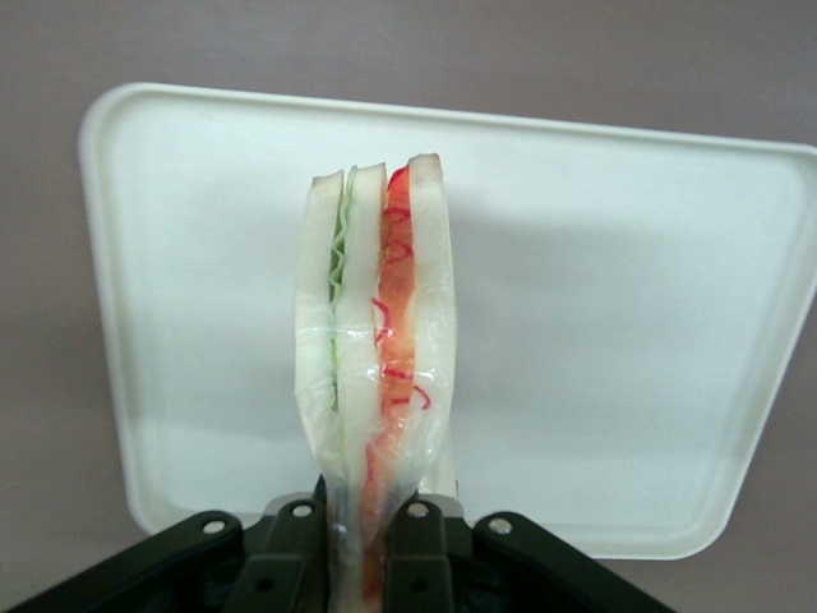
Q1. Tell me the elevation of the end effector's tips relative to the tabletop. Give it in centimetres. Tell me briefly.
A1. The drop is 12.2 cm.

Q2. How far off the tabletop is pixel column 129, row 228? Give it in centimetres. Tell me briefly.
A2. Its height is 0.0 cm.

